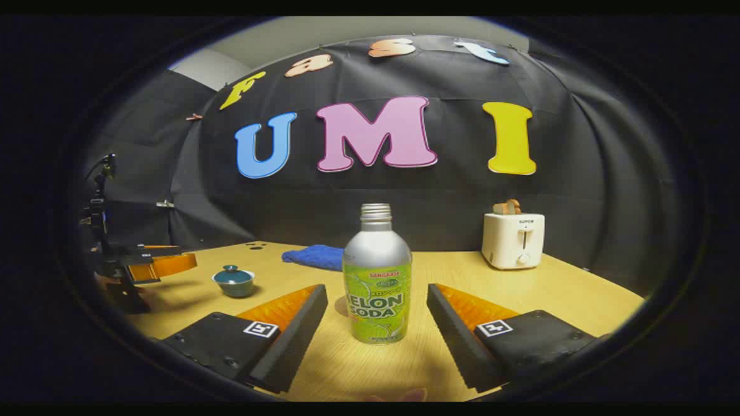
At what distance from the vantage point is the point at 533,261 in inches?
12.00

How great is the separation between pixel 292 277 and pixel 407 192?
1.351ft

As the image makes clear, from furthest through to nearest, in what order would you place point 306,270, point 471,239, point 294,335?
1. point 471,239
2. point 306,270
3. point 294,335

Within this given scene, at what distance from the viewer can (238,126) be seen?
1.899ft

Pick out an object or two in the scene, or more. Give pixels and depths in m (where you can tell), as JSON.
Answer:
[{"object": "white toaster", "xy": [513, 239], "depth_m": 0.330}, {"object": "silver-and-green metal water bottle", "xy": [377, 278]}]

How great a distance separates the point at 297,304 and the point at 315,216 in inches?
21.97

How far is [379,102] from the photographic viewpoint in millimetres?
506

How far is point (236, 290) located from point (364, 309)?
0.255m

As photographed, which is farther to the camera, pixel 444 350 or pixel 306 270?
pixel 306 270

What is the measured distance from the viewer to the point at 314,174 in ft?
1.985

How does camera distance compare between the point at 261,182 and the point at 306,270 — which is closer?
the point at 306,270

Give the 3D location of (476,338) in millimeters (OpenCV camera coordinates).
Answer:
(51, 69, 57)

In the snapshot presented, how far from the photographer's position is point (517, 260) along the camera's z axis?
0.321m

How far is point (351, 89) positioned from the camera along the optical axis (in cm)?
50.9

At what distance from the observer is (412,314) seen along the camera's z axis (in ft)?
0.796

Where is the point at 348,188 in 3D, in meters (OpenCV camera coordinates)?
(-0.068, -0.071, 0.595)

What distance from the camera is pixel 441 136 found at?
499 mm

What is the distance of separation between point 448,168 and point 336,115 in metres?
0.395
